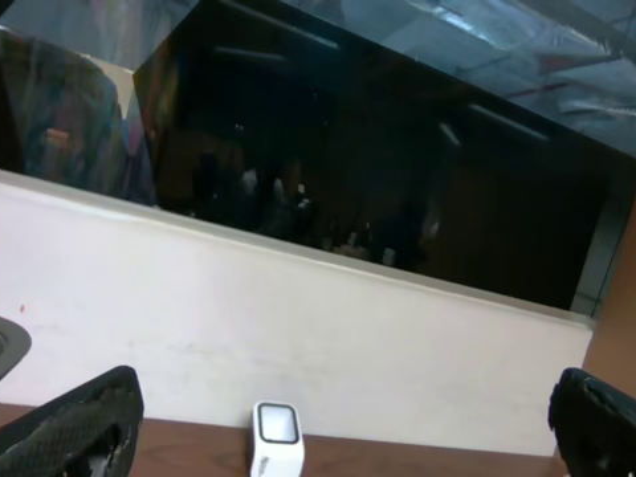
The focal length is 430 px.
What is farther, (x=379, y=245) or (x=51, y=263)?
(x=379, y=245)

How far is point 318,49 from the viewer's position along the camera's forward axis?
0.836 metres

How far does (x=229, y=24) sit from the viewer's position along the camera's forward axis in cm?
78.9

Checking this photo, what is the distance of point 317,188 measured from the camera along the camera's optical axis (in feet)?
2.843

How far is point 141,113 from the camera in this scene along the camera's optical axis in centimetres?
77.3

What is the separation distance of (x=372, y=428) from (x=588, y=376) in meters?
0.940

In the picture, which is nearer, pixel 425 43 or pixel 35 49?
pixel 35 49

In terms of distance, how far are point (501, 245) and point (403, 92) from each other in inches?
16.98

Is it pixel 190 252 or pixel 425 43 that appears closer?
pixel 190 252

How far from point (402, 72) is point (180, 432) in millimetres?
824

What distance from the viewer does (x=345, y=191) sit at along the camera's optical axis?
88.2 centimetres

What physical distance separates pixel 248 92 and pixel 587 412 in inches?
32.11

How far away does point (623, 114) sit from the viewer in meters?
1.070

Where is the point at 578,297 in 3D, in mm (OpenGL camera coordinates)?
(697, -158, -1106)

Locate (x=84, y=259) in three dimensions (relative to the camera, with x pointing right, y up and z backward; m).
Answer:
(-0.394, -0.035, -0.748)

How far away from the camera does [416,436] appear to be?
0.966 metres

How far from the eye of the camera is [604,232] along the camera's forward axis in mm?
1103

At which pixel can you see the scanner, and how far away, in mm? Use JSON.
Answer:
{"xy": [277, 444], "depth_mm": 730}
